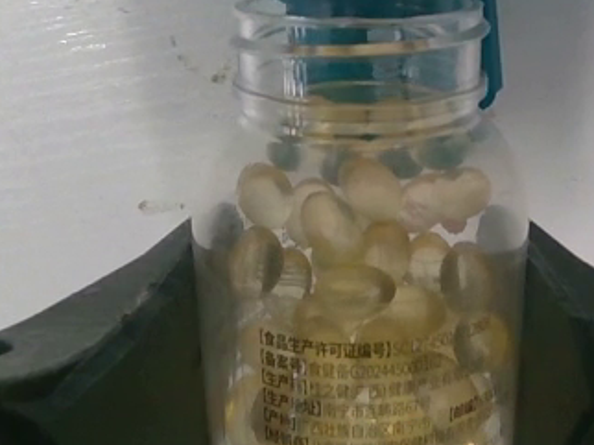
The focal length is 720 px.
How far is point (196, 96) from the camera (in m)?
0.161
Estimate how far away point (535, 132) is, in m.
0.172
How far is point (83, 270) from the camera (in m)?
0.191
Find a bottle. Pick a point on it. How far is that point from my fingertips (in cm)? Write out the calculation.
Where the fingertips would meet: pixel (363, 212), depth: about 14.9 cm
Bottle: pixel (360, 218), depth: about 9.5 cm
Forward = object depth - fingertip depth = 9.5 - 14.9 = -5.4 cm
Right of the fingertips: about 0.0 cm
Down from the fingertips: about -0.6 cm
Distance = sqrt(forward^2 + right^2 + down^2) = sqrt((-5.4)^2 + 0.0^2 + (-0.6)^2) = 5.4 cm
